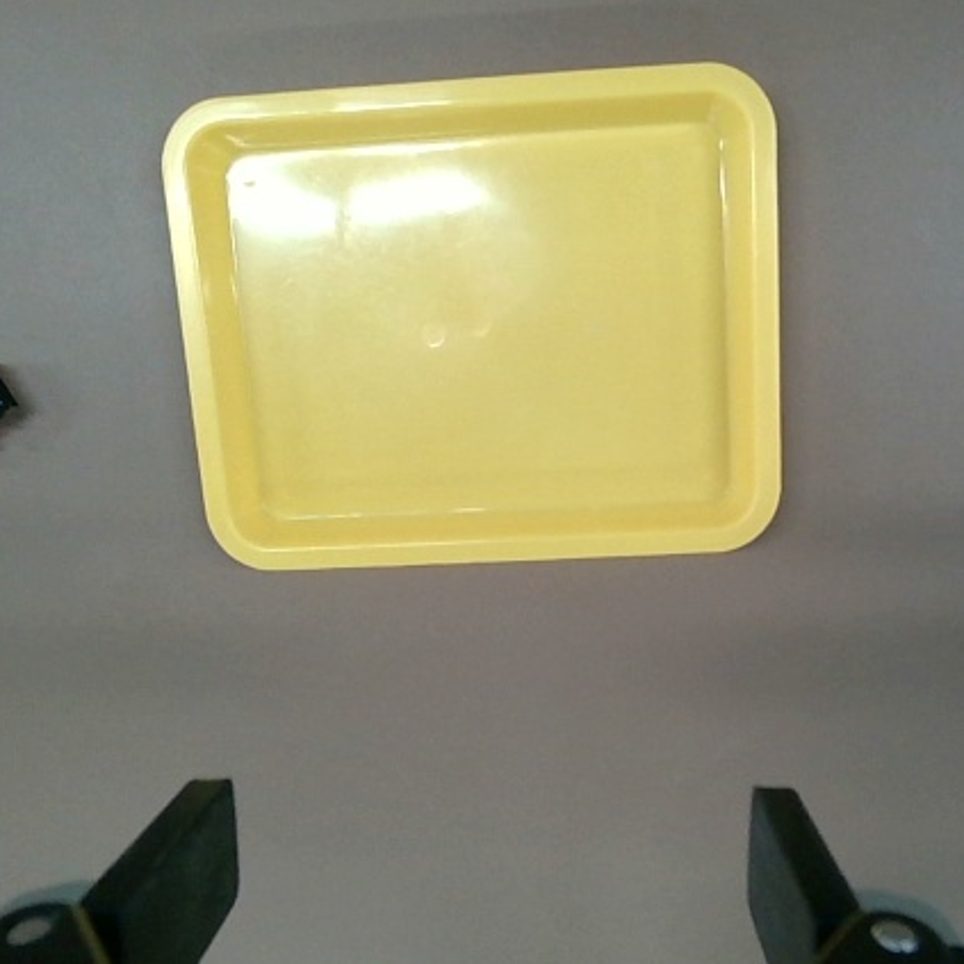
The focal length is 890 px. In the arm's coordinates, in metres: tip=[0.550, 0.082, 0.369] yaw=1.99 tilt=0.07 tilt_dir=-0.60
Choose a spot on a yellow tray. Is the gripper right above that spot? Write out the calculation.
Yellow tray: pixel (479, 301)
Spot straight below the gripper: (573, 486)
Error right in the image ≈ -0.053 m
Error up in the image ≈ 0.110 m
Image right, in the arm's axes = (cos(yaw), sin(yaw)) = (cos(1.99), sin(1.99)) = (-0.407, 0.913)
Image up, in the arm's axes = (-sin(yaw), cos(yaw)) = (-0.913, -0.407)
Move = error right × image right + error up × image up = -0.053 × (-0.407, 0.913) + 0.110 × (-0.913, -0.407) = (-0.079, -0.093) m
Goal = tip + move = (0.550, 0.082) + (-0.079, -0.093) = (0.471, -0.011) m
Distance to move = √((-0.079)² + (-0.093)²) = 0.122 m
Lined up (within 0.02 m)? 0.122 ≥ 0.02, so no
